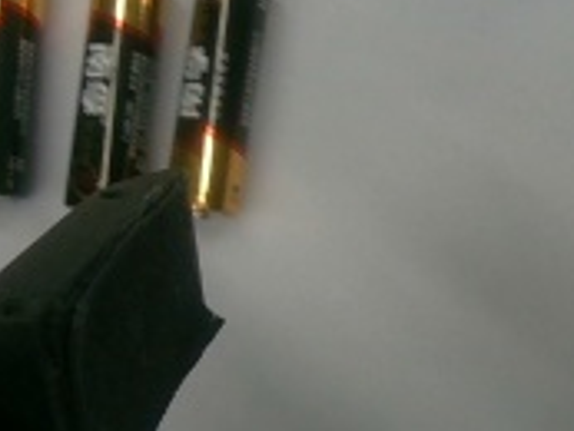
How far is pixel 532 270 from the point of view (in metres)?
0.138

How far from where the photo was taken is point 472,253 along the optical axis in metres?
0.141

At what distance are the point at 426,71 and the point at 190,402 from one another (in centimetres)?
8.2

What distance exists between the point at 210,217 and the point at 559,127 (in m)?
0.073

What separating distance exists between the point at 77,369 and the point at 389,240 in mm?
83

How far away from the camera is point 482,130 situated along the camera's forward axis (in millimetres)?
142

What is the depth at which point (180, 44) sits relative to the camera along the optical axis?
0.518 feet

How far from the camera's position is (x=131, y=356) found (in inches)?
3.27

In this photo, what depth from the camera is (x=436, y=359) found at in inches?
5.52

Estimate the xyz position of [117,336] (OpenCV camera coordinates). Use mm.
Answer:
(-17, 13, 80)

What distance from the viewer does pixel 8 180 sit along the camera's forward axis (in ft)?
0.501

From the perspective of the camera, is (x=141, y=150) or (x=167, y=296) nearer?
(x=167, y=296)

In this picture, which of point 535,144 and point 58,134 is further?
point 58,134

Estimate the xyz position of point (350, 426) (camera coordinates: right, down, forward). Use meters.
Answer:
(0.013, 0.042, 0.143)

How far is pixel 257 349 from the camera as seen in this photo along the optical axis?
0.487 feet

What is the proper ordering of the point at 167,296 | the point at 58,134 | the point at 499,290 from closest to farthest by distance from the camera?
the point at 167,296, the point at 499,290, the point at 58,134

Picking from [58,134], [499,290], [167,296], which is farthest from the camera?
[58,134]

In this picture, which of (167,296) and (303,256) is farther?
(303,256)

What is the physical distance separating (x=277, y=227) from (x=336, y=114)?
0.086 feet

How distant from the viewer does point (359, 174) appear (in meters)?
0.147

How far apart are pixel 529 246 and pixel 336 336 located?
4.3 centimetres

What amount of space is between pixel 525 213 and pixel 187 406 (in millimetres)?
78

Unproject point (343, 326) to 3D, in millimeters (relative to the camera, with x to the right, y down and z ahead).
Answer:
(12, 22, 145)
